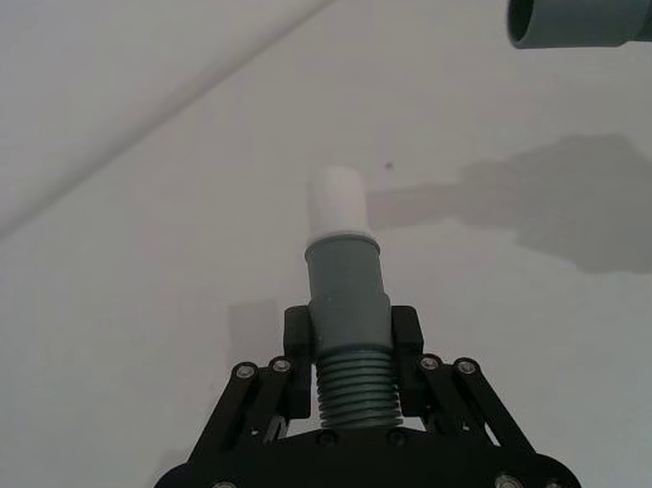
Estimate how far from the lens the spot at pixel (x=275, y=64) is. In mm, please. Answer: That's 297 millimeters.
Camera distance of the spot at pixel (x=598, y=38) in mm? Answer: Close to 160 millimeters.
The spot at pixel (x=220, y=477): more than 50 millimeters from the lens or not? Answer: yes
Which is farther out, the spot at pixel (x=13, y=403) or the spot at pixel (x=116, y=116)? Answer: It would be the spot at pixel (x=116, y=116).
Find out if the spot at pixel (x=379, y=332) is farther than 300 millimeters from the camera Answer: no
